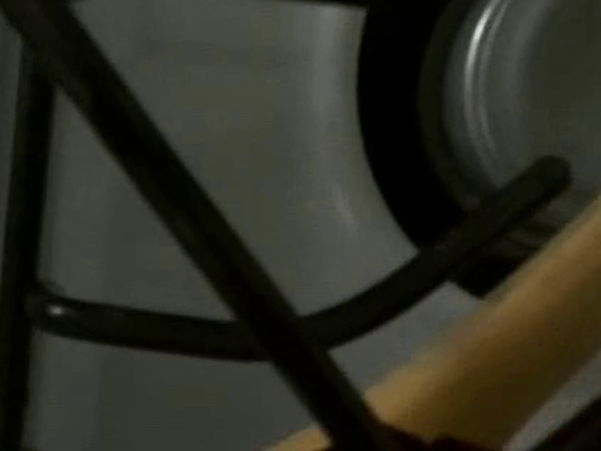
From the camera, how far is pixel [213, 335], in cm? 16.9 cm
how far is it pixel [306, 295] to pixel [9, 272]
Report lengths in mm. 62 mm
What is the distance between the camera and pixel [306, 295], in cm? 21.9 cm
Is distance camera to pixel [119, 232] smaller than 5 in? no
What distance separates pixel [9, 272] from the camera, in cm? 19.3 cm
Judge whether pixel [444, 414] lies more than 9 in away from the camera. no
